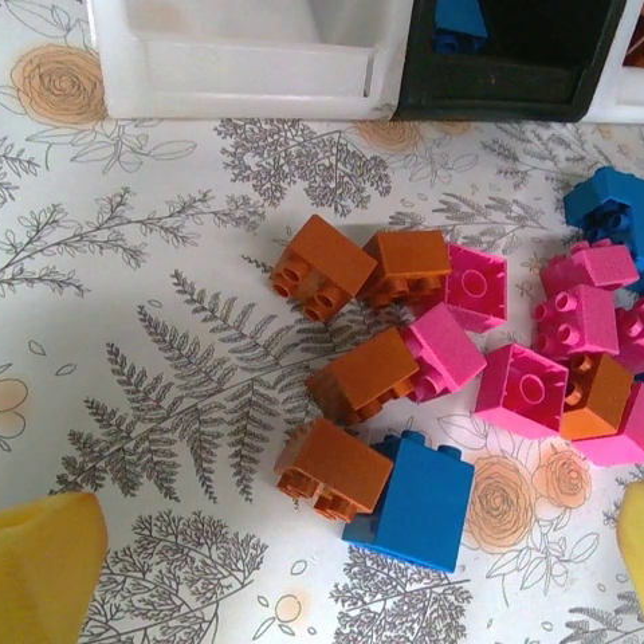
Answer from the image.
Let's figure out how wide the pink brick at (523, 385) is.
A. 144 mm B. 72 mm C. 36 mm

C

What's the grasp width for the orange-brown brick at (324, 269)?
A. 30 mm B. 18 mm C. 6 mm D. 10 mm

A

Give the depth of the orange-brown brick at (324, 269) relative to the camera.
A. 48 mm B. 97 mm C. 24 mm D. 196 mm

D

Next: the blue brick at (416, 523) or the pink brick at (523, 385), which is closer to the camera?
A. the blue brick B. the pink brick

A

